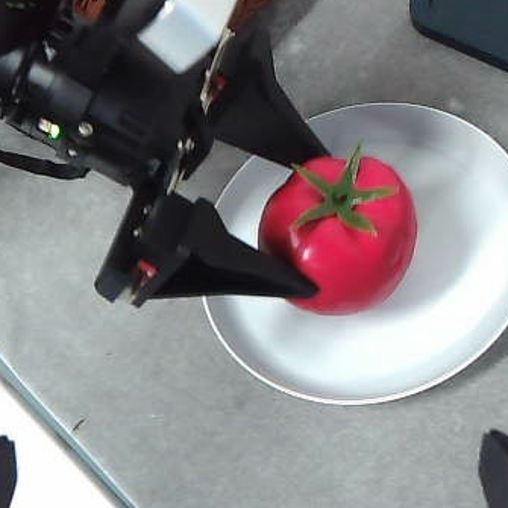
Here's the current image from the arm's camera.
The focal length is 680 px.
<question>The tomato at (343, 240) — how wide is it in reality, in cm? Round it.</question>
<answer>7 centimeters</answer>
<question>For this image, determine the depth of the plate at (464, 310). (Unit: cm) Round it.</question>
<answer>36 centimeters</answer>
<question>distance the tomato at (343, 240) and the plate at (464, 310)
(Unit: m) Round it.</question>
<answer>0.08 meters</answer>
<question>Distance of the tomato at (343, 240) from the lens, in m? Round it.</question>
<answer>0.32 meters</answer>
